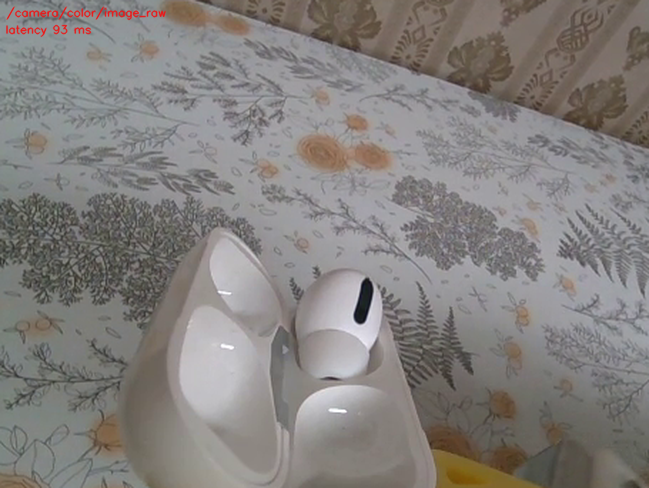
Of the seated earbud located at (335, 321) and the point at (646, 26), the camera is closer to the seated earbud located at (335, 321).
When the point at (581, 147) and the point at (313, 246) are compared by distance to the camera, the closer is the point at (313, 246).
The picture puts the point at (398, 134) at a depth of 475 millimetres.
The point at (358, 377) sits 87 millimetres from the camera.
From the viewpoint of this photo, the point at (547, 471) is 148 millimetres away.
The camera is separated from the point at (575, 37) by 529 millimetres.
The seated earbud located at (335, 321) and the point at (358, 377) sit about 10 millimetres from each other.
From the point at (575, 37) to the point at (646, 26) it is 65 millimetres.
